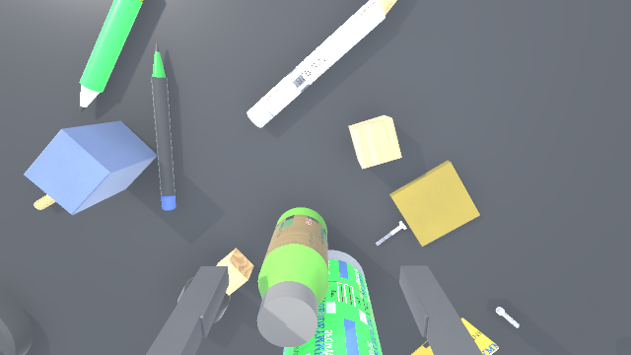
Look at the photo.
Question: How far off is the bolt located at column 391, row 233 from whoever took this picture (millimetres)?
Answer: 244

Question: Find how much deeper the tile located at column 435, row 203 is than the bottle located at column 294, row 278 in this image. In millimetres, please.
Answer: 73

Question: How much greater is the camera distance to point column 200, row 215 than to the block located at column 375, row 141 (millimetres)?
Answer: 47

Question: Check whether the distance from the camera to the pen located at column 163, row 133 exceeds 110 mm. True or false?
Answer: True

